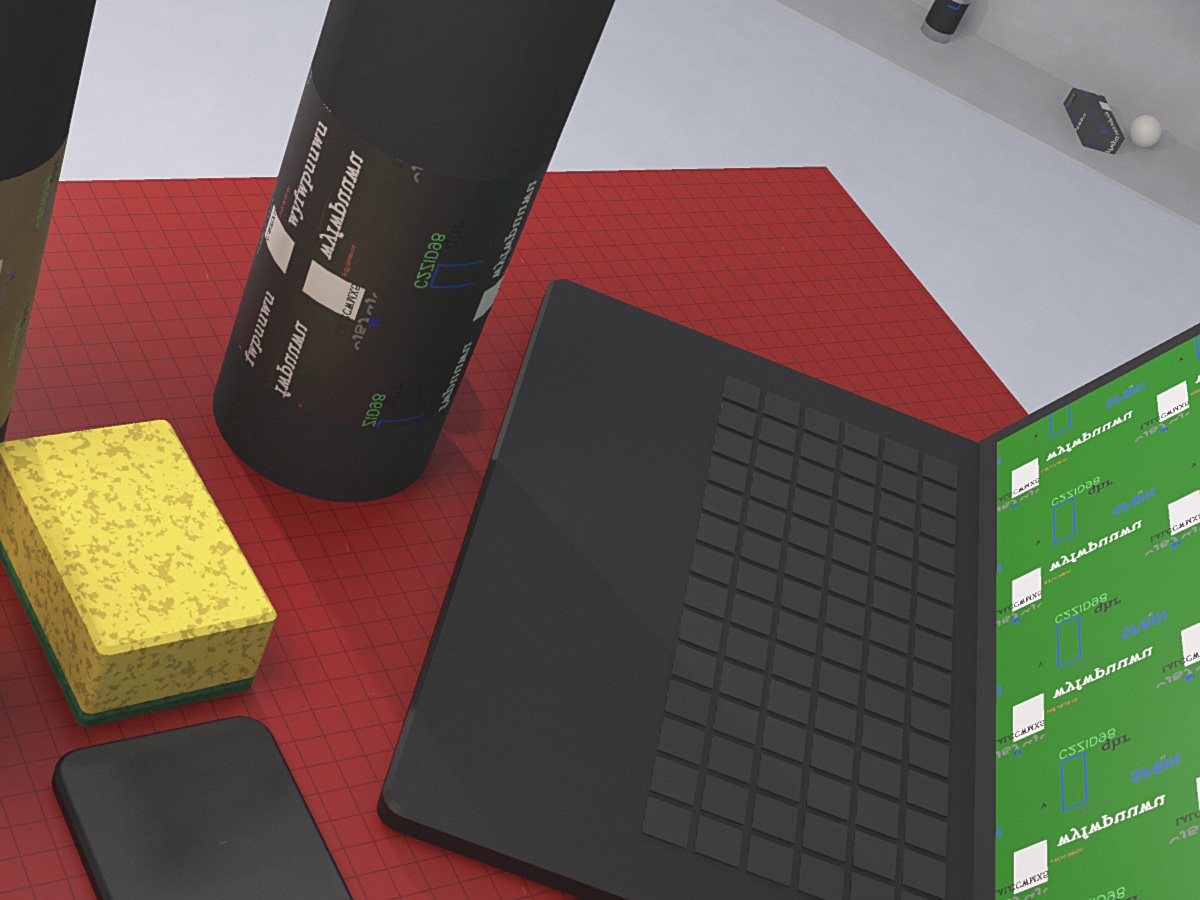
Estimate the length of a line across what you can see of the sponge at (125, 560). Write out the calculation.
Real size ≈ 10.1 cm
Opposite edges: (65, 433), (192, 702)
Size in pixels = √((192 - 65)² + (702 - 433)²) = 297 px
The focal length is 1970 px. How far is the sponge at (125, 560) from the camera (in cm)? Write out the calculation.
Distance from the camera = focal length · real size / size in pixels = 1970 · 10.1 / 297 = 67.0 cm
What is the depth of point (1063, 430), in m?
0.855
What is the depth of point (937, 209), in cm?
238.6
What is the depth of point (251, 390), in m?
0.722
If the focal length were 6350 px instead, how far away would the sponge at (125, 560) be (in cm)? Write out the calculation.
Distance from the camera = focal length · real size / size in pixels = 6350 · 10.1 / 297 = 215.9 cm
